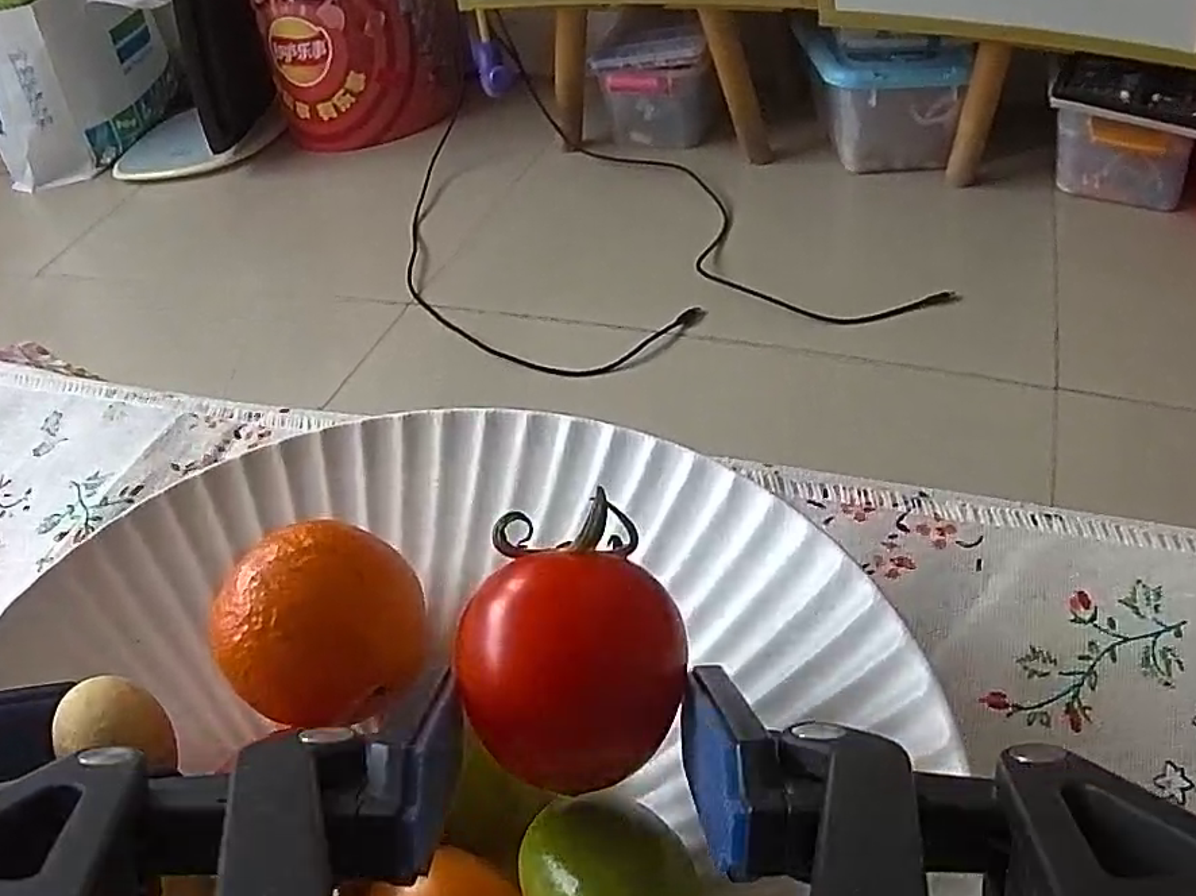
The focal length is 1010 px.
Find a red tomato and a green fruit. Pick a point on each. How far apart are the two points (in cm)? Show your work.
Red tomato: at (574, 657), depth ≈ 12.8 cm
Green fruit: at (604, 876), depth ≈ 13.9 cm
Gap across the image ≈ 3.6 cm
Depth gap = 13.9 - 12.8 = 1.1 cm
Total distance = √(gap across the image² + depth gap²) = √(3.6² + 1.1²) = 3.8 cm
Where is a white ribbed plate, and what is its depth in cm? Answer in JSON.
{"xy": [776, 609], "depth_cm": 17.5}
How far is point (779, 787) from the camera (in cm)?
9.5
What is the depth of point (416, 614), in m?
0.186
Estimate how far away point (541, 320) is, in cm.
88.4
